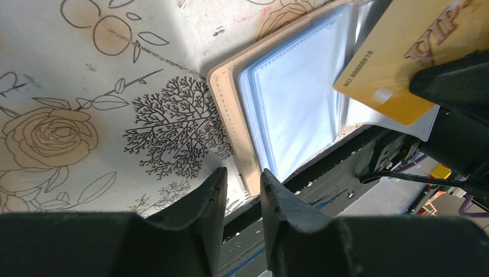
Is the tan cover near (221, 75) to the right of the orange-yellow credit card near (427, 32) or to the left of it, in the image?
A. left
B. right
A. left

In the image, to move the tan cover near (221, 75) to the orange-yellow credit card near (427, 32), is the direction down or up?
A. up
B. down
A. up

